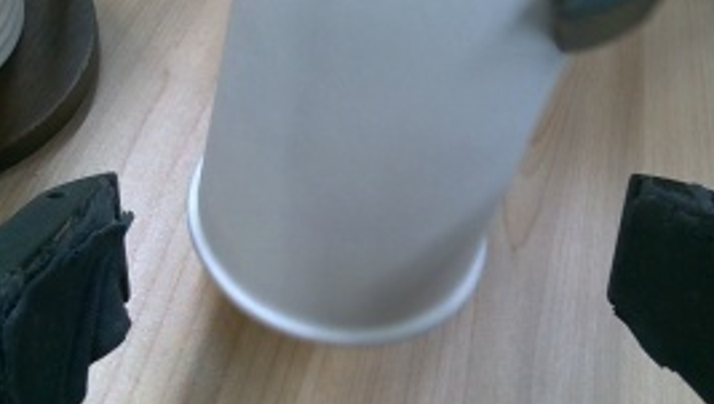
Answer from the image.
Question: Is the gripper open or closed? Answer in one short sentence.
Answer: The gripper is open.

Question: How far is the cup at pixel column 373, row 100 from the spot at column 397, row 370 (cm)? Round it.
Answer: 10 cm.

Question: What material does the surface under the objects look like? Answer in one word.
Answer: Wood

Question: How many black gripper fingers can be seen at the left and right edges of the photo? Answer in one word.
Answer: Two

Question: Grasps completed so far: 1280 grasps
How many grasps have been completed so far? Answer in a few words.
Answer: 1280 grasps

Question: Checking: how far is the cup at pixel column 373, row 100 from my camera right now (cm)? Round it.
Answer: 9 cm.

